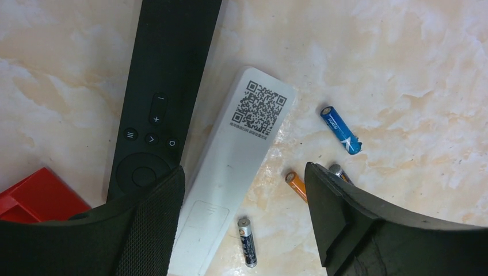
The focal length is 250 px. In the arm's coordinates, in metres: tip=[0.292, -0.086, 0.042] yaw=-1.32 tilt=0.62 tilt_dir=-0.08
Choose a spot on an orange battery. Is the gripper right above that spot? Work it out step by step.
Orange battery: pixel (292, 178)
Where the gripper would land: (244, 164)
Gap right in the image ~ 0.039 m
Gap up in the image ~ -0.020 m
Image right, in the arm's axes = (cos(yaw), sin(yaw)) = (cos(-1.32), sin(-1.32)) = (0.248, -0.969)
Image up, in the arm's axes = (-sin(yaw), cos(yaw)) = (0.969, 0.248)
Move = gap right * image right + gap up * image up = 0.039 * (0.248, -0.969) + (-0.020) * (0.969, 0.248) = (-0.010, -0.043) m
Goal = tip + move = (0.292, -0.086) + (-0.010, -0.043) = (0.282, -0.129) m
Distance to move = sqrt((-0.010)**2 + (-0.043)**2) = 0.044 m
Lined up (within 0.02 m)? 0.044 >= 0.02, so no
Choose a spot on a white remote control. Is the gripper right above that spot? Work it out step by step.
White remote control: pixel (258, 103)
Where the gripper would land: (244, 164)
Gap right in the image ~ 0.009 m
Gap up in the image ~ 0.038 m
Image right, in the arm's axes = (cos(yaw), sin(yaw)) = (cos(-1.32), sin(-1.32)) = (0.248, -0.969)
Image up, in the arm's axes = (-sin(yaw), cos(yaw)) = (0.969, 0.248)
Move = gap right * image right + gap up * image up = 0.009 * (0.248, -0.969) + 0.038 * (0.969, 0.248) = (0.039, 0.001) m
Goal = tip + move = (0.292, -0.086) + (0.039, 0.001) = (0.331, -0.085) m
Distance to move = sqrt(0.039**2 + 0.001**2) = 0.039 m
Lined up (within 0.02 m)? 0.039 >= 0.02, so no
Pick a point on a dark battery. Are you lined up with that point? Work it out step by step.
Dark battery: pixel (244, 222)
Where the gripper would land: (244, 164)
Gap right in the image ~ 0.005 m
Gap up in the image ~ -0.058 m
Image right, in the arm's axes = (cos(yaw), sin(yaw)) = (cos(-1.32), sin(-1.32)) = (0.248, -0.969)
Image up, in the arm's axes = (-sin(yaw), cos(yaw)) = (0.969, 0.248)
Move = gap right * image right + gap up * image up = 0.005 * (0.248, -0.969) + (-0.058) * (0.969, 0.248) = (-0.055, -0.019) m
Goal = tip + move = (0.292, -0.086) + (-0.055, -0.019) = (0.237, -0.105) m
Distance to move = sqrt((-0.055)**2 + (-0.019)**2) = 0.058 m
Lined up (within 0.02 m)? 0.058 >= 0.02, so no
